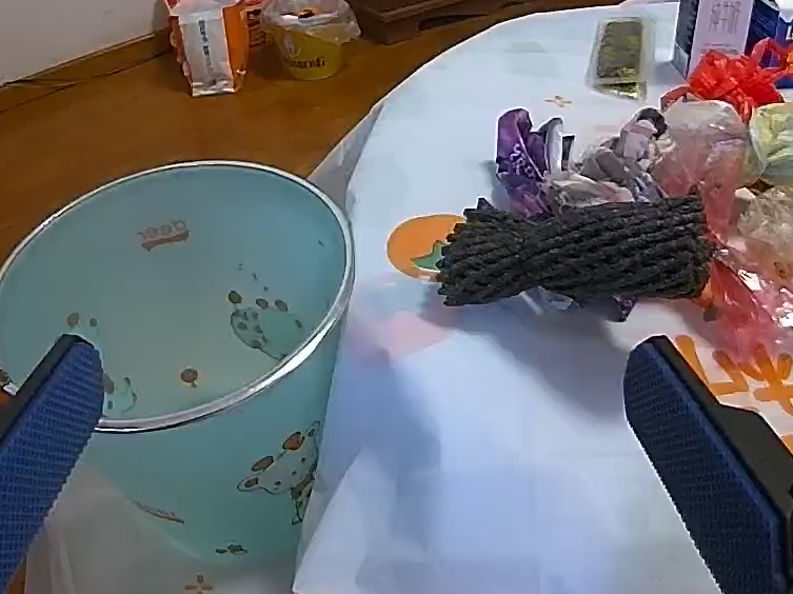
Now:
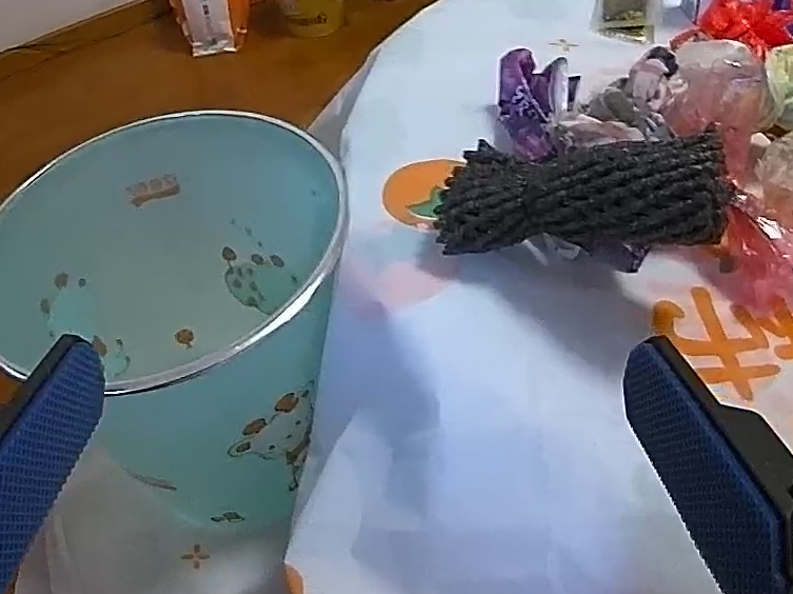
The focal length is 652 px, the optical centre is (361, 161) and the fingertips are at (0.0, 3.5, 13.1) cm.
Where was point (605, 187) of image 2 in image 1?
[596, 246]
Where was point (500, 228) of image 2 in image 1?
[499, 281]
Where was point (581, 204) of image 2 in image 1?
[573, 261]
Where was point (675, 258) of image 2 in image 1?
[661, 309]
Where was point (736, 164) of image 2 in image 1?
[719, 221]
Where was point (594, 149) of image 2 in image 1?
[585, 209]
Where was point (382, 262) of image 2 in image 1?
[387, 311]
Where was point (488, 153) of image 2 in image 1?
[487, 211]
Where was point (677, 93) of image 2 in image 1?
[666, 152]
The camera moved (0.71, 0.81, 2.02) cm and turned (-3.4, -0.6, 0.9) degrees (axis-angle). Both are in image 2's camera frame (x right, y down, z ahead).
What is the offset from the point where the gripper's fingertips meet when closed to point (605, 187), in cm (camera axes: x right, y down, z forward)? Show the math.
Same point in image 1: (596, 246)
Lens distortion: too large to triangulate
Depth ≈ 22.6 cm
Right of the camera ≈ 8.9 cm
Down from the camera ≈ 0.9 cm
Offset = (right, down, depth) - fingertips = (8.9, 0.9, 22.6) - (0.0, 3.5, 13.1) = (8.9, -2.6, 9.5) cm
Is that point where the fingertips would close? no
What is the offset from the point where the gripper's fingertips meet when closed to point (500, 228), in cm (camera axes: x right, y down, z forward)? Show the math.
Same point in image 1: (499, 281)
Lens distortion: too large to triangulate
Depth ≈ 25.8 cm
Right of the camera = (x - centre x) × depth / focal length = (500 - 361) × 25.8 / 652 = 5.5 cm
Down from the camera = (y - centre y) × depth / focal length = (228 - 161) × 25.8 / 652 = 2.7 cm
Offset = (right, down, depth) - fingertips = (5.5, 2.7, 25.8) - (0.0, 3.5, 13.1) = (5.5, -0.8, 12.7) cm
Is that point where the fingertips would close? no
